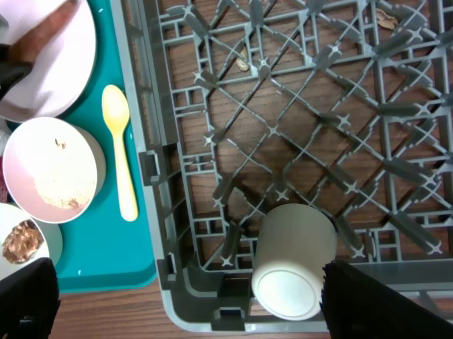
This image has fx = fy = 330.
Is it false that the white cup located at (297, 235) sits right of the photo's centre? no
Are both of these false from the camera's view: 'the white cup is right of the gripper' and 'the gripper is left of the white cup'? no
